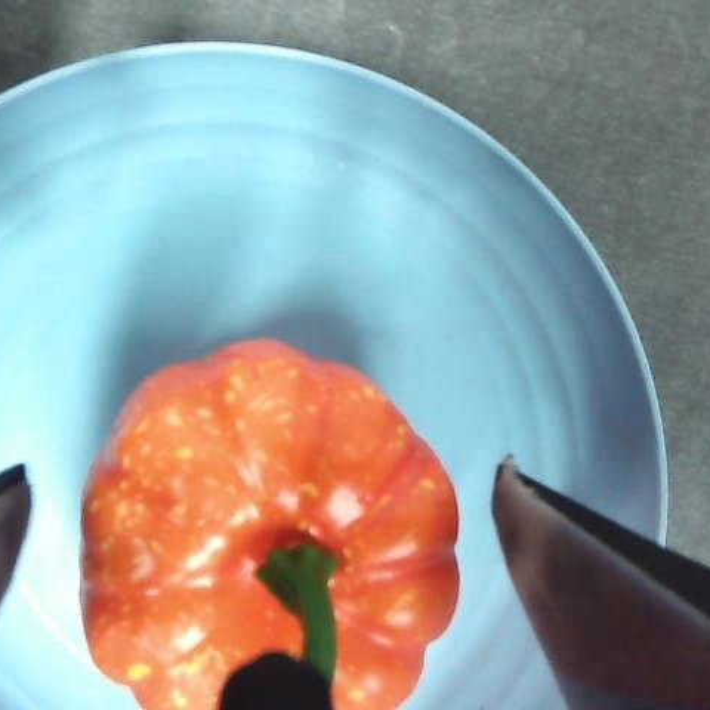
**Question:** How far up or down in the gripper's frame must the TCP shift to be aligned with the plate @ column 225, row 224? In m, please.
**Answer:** It's 0.041 m up in the gripper's frame.

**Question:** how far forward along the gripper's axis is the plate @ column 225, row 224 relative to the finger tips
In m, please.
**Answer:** Approximately 0.060 m.

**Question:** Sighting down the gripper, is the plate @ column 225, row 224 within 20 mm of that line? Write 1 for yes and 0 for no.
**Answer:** 0

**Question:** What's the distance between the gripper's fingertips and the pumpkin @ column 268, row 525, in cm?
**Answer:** It's 2.0 cm.

